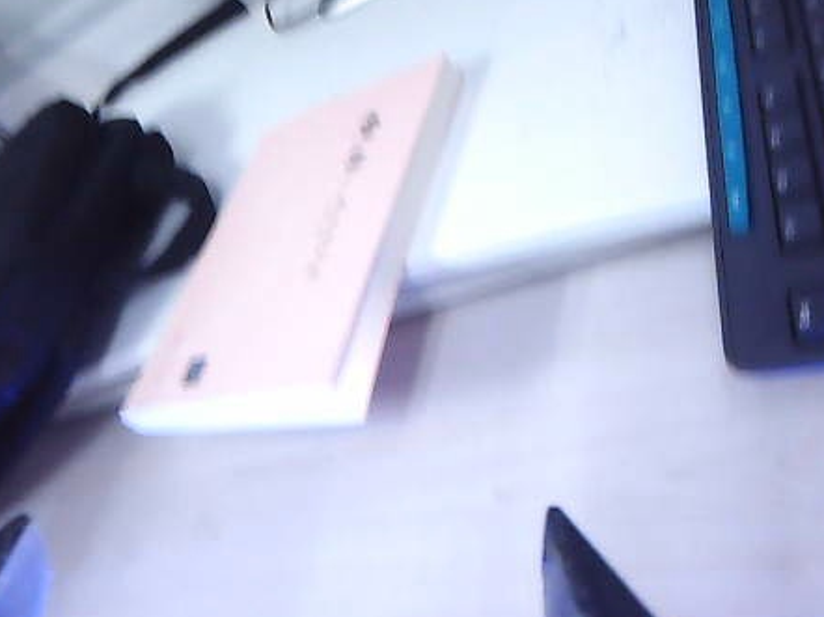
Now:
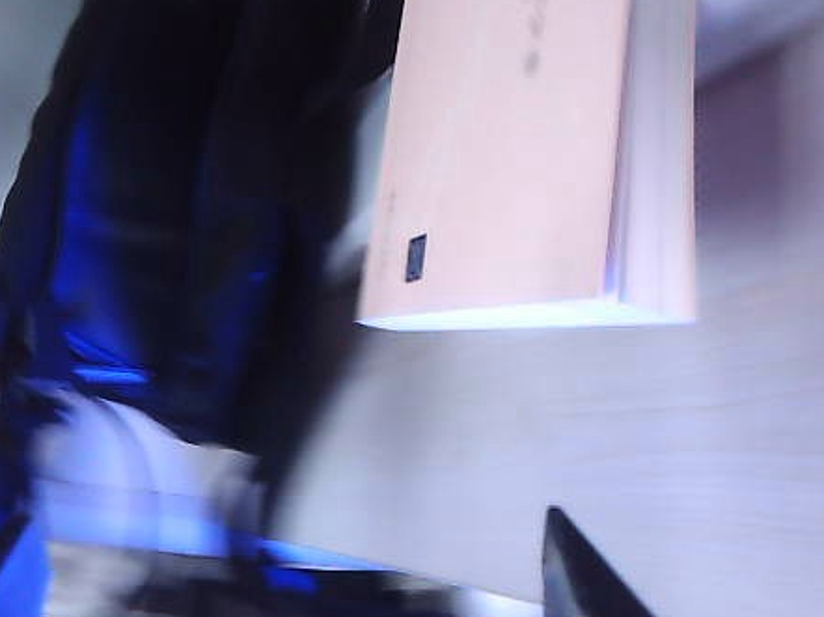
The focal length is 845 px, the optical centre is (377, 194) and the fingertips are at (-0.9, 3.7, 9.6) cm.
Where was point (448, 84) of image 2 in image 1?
[247, 274]
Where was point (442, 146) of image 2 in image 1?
[233, 307]
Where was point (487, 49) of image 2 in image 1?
[283, 258]
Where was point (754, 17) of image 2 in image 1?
[426, 286]
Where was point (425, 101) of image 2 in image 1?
[223, 281]
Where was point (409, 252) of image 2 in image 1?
[188, 364]
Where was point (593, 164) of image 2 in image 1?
[339, 327]
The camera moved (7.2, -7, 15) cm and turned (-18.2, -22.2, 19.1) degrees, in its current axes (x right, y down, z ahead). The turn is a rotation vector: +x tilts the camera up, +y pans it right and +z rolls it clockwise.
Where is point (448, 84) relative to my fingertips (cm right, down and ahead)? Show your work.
In image 1: (247, 274)
Lens distortion: small
With the camera's turn undone = (247, 274) rotated by (18.2, 22.2, -19.1) degrees = (565, -14)
Shift in x = 565 - 448 = 117 px
Pixels from centre = 565 - 377 = 188 px
Depth = (focal length · move right - pixels from centre · move ahead) / shift = (845 · 7.2 - 188 · 15) / 117 = (6084 - 2820) / 117 = 3264 / 117 = 27.9 cm
Right of the camera = (x - centre x) · depth / focal length = (448 - 377) · 27.9 / 845 = 2.3 cm
Down from the camera = (y - centre y) · depth / focal length = (84 - 194) · 27.9 / 845 = -3.6 cm
Offset = (right, down, depth) - fingertips = (2.3, -3.6, 27.9) - (-0.9, 3.7, 9.6) = (3.2, -7.3, 18.3) cm
Would closing now pinch that exact spot? no
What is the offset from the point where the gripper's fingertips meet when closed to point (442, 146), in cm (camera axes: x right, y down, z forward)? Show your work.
In image 1: (233, 307)
Lens distortion: small
With the camera's turn undone = (233, 307) rotated by (18.2, 22.2, -19.1) degrees = (562, 23)
Shift in y = 23 - 146 = -123 px
Pixels from centre = 23 - 194 = -171 px
Depth = (focal length · move down - pixels from centre · move ahead) / shift = (845 · (-7) - (-171) · 15) / (-123) = (-5915 - (-2565)) / (-123) = -3350 / (-123) = 27.2 cm
Right of the camera = (x - centre x) · depth / focal length = (442 - 377) · 27.2 / 845 = 2.1 cm
Down from the camera = (y - centre y) · depth / focal length = (146 - 194) · 27.2 / 845 = -1.5 cm
Offset = (right, down, depth) - fingertips = (2.1, -1.5, 27.2) - (-0.9, 3.7, 9.6) = (3.0, -5.2, 17.6) cm
Would closing now pinch that exact spot? no
